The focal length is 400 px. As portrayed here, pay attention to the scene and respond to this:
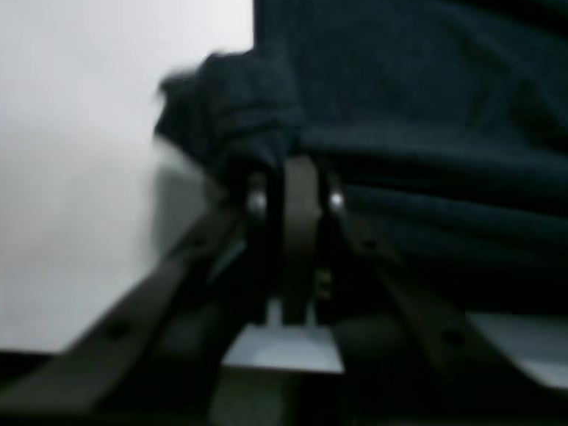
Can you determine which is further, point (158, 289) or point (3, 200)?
point (3, 200)

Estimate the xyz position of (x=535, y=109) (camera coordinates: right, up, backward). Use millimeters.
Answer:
(121, 50, -191)

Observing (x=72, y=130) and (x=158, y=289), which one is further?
(x=72, y=130)

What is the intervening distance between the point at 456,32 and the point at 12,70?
0.694 feet

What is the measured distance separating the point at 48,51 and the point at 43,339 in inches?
5.24

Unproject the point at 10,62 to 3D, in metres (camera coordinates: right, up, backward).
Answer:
(-0.126, 0.069, -0.182)

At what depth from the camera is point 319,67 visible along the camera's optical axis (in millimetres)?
185

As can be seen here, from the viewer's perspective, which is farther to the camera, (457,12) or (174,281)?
(457,12)

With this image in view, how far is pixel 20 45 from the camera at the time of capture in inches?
7.21

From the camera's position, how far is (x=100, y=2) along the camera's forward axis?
18.9cm

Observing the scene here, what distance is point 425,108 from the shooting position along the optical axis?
0.188 meters

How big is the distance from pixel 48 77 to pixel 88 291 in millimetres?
101

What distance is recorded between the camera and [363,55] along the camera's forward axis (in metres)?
0.187

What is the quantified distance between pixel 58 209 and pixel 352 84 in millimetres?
148

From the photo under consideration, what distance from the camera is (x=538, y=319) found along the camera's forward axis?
18.7 centimetres

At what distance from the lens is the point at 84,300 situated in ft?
0.605

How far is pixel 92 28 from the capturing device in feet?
0.617

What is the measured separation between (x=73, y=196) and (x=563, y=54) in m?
0.251

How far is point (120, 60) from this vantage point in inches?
7.45

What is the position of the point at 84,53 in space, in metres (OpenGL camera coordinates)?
(-0.094, 0.075, -0.187)

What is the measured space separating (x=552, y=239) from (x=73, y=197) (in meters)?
0.214
